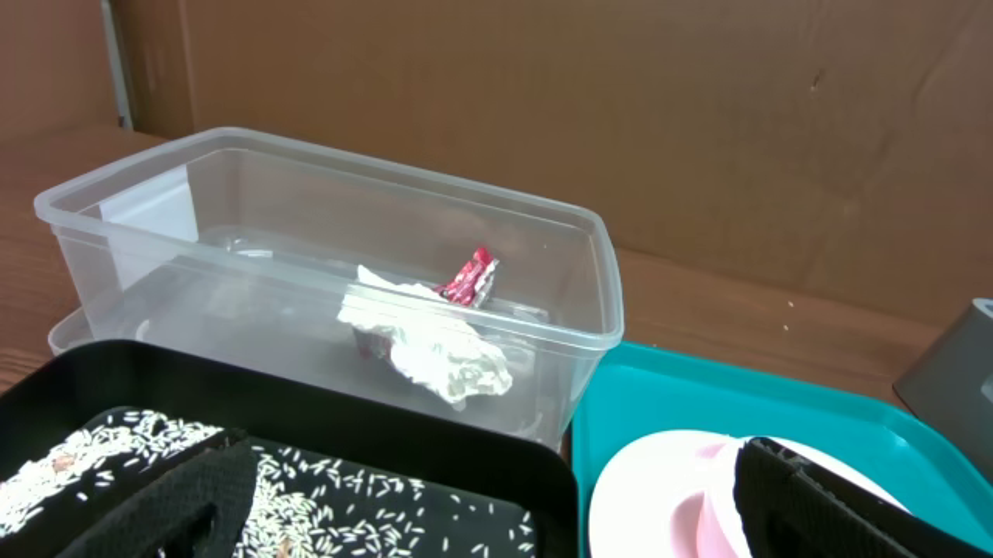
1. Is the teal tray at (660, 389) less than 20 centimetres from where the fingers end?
no
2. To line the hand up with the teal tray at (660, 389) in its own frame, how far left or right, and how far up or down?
right by 12.7 centimetres, then down by 17.8 centimetres
